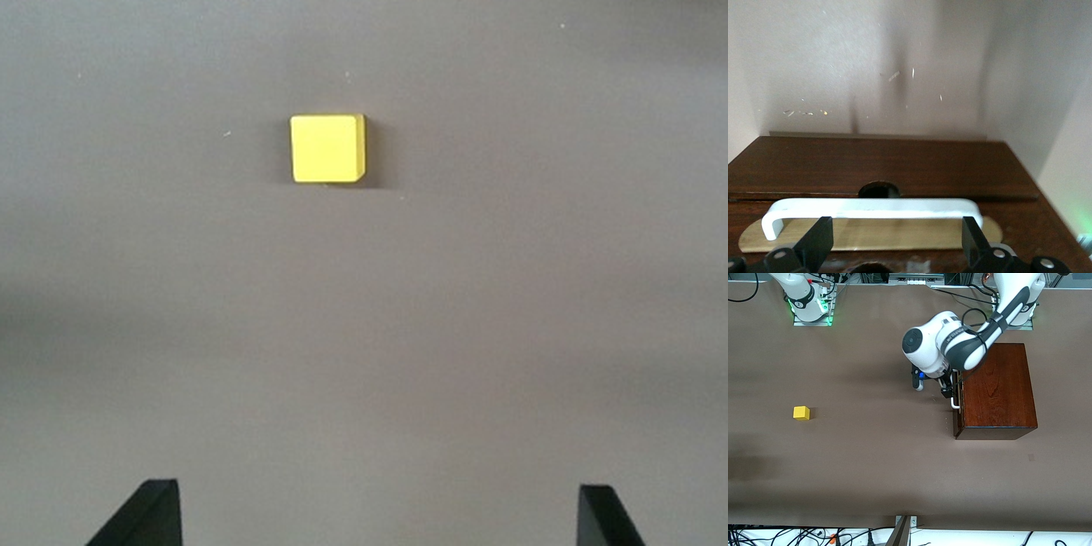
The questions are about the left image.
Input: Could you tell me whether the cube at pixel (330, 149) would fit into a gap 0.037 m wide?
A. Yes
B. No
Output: B.
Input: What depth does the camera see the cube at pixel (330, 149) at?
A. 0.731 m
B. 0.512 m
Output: B.
